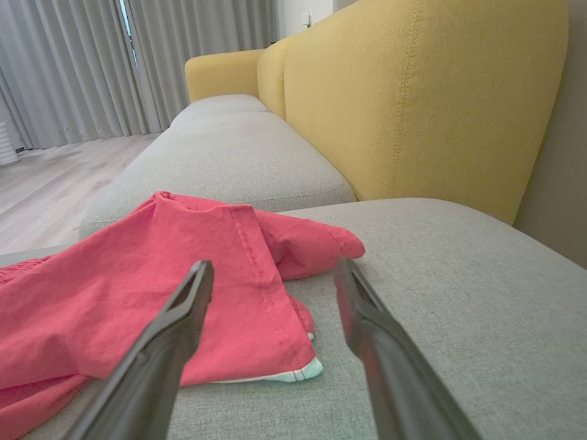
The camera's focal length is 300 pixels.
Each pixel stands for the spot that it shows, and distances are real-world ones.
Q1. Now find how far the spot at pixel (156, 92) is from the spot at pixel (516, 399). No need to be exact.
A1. That's roughly 370 centimeters.

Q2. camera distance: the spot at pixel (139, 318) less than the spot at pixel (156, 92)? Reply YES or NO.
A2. YES

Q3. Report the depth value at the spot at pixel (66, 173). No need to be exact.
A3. Approximately 210 centimeters.

